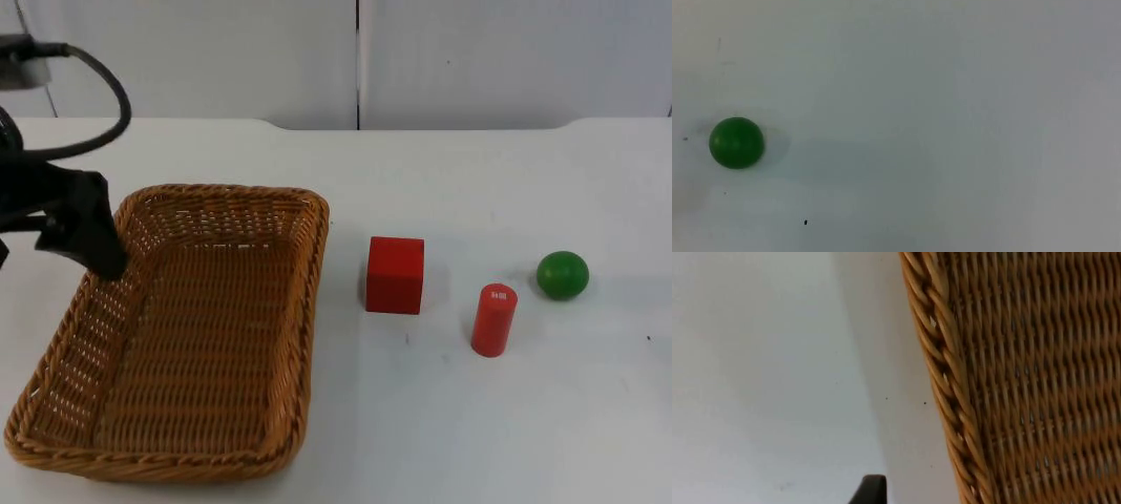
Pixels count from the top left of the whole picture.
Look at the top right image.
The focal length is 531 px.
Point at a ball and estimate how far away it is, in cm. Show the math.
Pixel: (737, 142)
Opposite edges: (709, 143), (765, 143)
Size in the image = 765 - 709 = 56 px
Real size ≈ 4.5 cm
Depth = focal length · real size / size in the image = 531 · 4.5 / 56 = 42.7 cm
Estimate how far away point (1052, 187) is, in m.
0.456
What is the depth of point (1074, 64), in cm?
50.9
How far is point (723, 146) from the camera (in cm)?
43.3
